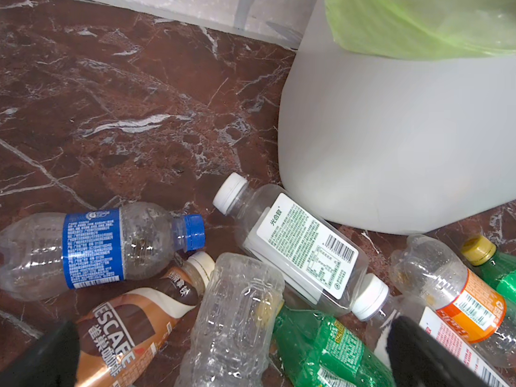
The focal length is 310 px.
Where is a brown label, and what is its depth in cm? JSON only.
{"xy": [125, 329], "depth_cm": 22.3}
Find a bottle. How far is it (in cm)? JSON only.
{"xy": [63, 251], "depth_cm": 23.6}
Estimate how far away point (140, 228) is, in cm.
25.9
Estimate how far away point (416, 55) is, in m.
0.165
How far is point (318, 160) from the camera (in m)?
0.292
